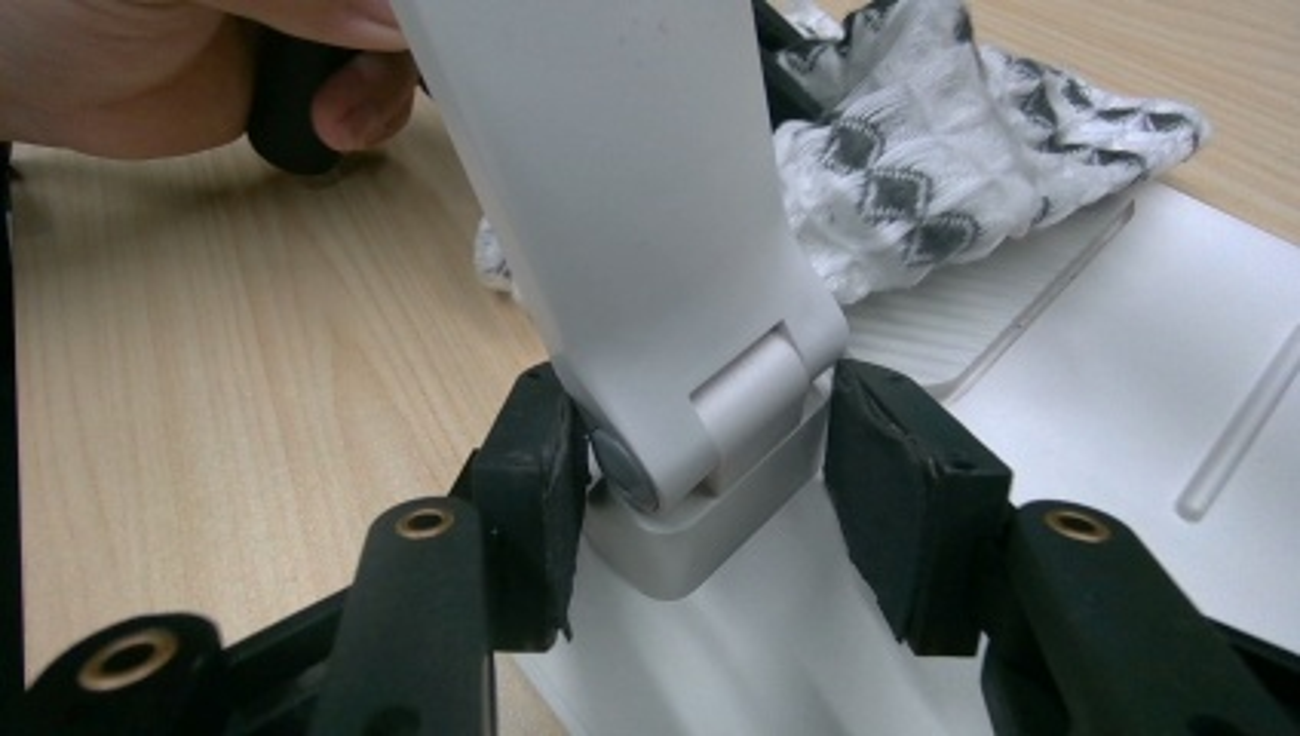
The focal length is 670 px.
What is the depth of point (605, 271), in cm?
7.4
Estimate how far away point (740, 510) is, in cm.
10.1
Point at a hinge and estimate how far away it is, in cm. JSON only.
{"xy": [722, 440], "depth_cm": 8.5}
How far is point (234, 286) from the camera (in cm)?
16.9
